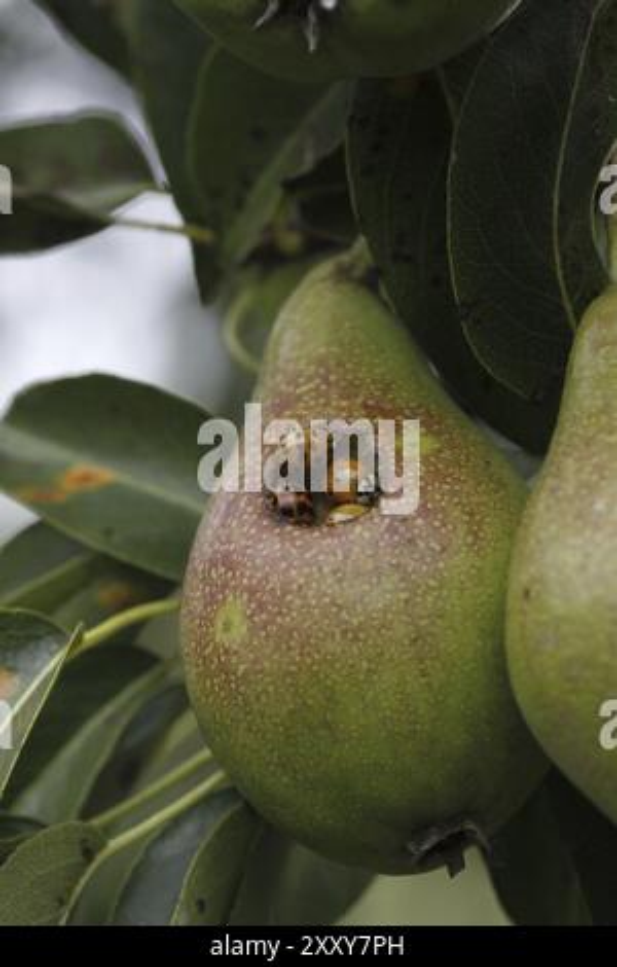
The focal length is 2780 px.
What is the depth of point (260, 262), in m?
0.60
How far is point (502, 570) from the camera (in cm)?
42.1
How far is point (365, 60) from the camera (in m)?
0.42
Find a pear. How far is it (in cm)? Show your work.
Position in the image: (363, 616)
Edge pixels: (338, 258), (381, 869)
Size in the image = sqrt((381 - 338)^2 + (869 - 258)^2) = 613 px
Physical size ≈ 9.3 cm
Distance = focal length * physical size / size in the image = 2780 * 9.3 / 613 = 42.2 cm
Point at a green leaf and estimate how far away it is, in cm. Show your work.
Position in the image: (418, 243)
Edge pixels: (365, 83), (529, 449)
Size in the image = sqrt((529 - 365)^2 + (449 - 83)^2) = 401 px
Physical size ≈ 6.9 cm
Distance = focal length * physical size / size in the image = 2780 * 6.9 / 401 = 47.8 cm
